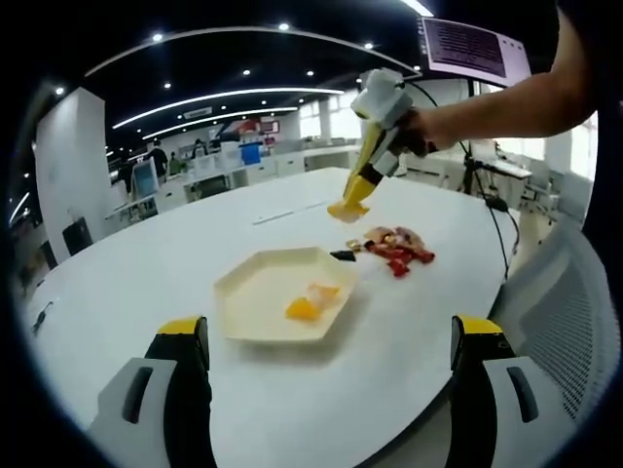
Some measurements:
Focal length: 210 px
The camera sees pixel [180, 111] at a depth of 4.113m.
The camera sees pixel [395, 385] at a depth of 0.161m.
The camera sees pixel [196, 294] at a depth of 0.307m.
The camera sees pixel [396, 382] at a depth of 0.164m.
